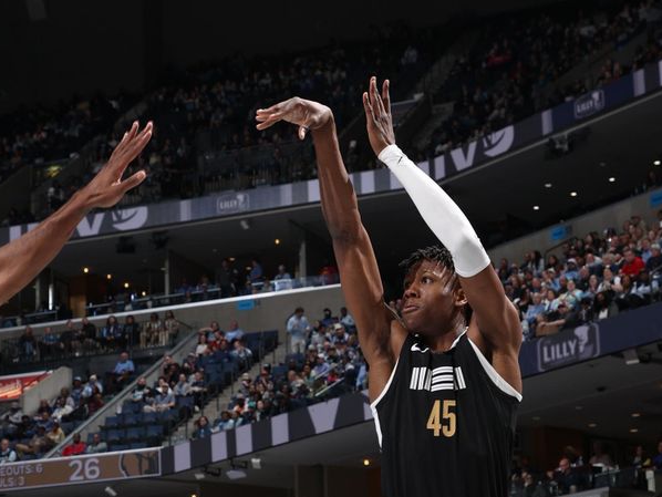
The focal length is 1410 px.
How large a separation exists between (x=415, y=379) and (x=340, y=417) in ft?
78.6

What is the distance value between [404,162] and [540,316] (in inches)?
842

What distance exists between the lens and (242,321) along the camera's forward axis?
40622 mm

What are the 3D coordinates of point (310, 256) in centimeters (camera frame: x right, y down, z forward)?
(-62, 24, 4284)

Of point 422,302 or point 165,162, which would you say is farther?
point 165,162

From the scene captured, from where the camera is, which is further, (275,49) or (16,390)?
(275,49)

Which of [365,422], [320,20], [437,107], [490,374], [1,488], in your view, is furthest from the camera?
[320,20]

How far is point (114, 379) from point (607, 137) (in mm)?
14109

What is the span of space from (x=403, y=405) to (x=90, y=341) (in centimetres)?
3538

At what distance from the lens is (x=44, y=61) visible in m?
54.4

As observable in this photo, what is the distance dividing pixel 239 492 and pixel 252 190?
8.73 m

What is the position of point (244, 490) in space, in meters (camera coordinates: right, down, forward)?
(-2.29, 6.40, 37.28)

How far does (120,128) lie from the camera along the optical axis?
159 feet

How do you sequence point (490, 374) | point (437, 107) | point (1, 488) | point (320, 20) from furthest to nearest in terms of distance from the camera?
point (320, 20) > point (437, 107) > point (1, 488) > point (490, 374)

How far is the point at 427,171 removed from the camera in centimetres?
3840

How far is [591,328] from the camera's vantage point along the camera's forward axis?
25103 mm

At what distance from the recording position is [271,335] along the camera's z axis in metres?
36.7

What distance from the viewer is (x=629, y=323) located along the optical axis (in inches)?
970

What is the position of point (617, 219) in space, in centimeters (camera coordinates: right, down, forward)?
(694, -70, 3400)

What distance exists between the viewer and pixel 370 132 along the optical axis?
583 cm

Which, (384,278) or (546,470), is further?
(384,278)

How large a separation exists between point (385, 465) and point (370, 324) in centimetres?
58

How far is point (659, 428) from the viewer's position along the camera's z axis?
33499 millimetres
